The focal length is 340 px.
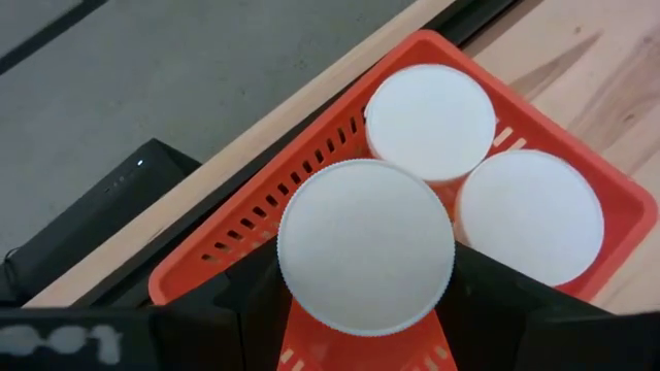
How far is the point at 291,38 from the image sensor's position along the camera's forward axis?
1.185 m

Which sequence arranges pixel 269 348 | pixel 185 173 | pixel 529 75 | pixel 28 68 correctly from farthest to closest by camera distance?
pixel 28 68
pixel 185 173
pixel 529 75
pixel 269 348

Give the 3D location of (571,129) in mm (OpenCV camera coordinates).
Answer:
(130, -32, 180)

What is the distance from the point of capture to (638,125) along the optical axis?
0.178 m

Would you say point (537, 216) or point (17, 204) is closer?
point (537, 216)

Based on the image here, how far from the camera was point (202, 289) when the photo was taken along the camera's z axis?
6.8 cm

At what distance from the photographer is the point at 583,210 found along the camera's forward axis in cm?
10.3

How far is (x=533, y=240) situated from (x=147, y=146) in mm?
588

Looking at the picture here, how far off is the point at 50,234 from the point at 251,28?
3.146 ft

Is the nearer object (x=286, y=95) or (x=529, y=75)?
(x=529, y=75)

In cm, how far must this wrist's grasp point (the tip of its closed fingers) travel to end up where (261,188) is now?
4.6

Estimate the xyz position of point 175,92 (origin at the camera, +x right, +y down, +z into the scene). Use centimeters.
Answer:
(-55.2, -34.1, 117.0)

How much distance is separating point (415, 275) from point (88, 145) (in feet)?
4.528

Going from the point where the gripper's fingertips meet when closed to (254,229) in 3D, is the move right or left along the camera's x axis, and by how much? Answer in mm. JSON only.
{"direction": "left", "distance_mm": 43}

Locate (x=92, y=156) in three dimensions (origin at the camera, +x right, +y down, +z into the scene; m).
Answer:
(-0.821, -0.112, 1.130)

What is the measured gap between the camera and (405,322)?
0.078m

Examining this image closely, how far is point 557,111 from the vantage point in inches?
7.18

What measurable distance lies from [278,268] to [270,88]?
1135 millimetres

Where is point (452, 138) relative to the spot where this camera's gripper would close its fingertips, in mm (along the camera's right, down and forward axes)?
(30, -36, 2)

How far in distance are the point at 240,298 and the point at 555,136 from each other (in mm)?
122

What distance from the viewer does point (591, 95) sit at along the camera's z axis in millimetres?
184

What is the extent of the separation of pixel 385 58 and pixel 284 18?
123.6 centimetres

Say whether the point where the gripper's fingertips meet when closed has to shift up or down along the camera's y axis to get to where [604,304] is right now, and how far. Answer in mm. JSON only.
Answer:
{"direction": "down", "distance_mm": 36}

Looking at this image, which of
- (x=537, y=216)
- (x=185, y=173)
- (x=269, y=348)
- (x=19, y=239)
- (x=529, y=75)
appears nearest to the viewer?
(x=269, y=348)

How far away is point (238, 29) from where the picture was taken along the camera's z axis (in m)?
1.215

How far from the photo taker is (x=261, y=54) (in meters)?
1.179

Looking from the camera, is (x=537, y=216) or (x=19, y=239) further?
(x=19, y=239)
